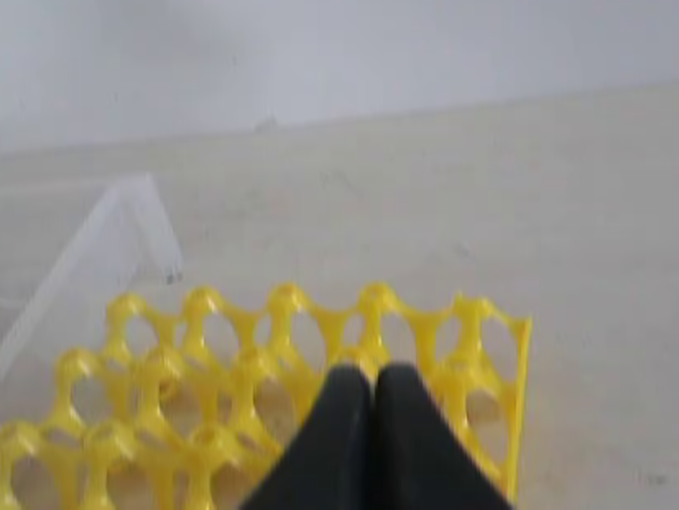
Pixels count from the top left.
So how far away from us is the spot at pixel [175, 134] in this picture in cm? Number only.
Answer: 73.8
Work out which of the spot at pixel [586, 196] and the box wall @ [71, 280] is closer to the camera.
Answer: box wall @ [71, 280]
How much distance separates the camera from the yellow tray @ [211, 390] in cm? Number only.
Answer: 40.9
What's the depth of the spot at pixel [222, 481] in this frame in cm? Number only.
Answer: 36.9
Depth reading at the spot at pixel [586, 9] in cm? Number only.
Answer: 62.3
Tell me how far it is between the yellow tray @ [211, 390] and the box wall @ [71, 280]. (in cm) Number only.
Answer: 10.3
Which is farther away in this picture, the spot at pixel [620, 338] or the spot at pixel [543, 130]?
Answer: spot at pixel [543, 130]
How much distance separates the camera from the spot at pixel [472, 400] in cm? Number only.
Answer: 38.9
